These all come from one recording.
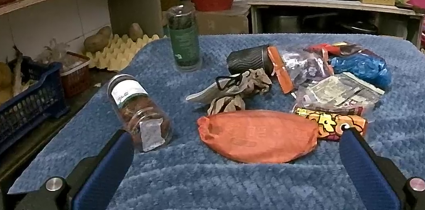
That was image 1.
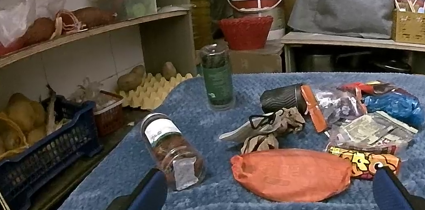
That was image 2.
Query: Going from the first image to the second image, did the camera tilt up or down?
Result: up
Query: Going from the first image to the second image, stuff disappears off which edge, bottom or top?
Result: bottom
